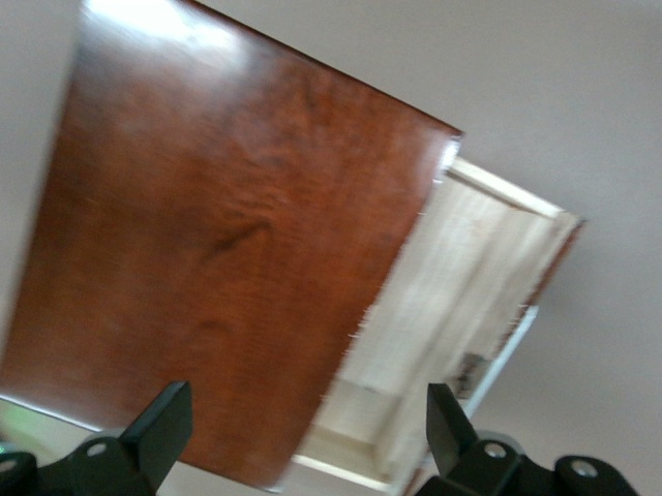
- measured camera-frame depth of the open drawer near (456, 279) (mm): 496
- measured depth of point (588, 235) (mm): 512
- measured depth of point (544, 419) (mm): 584
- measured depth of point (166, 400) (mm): 133
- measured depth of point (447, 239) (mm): 484
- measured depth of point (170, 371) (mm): 323
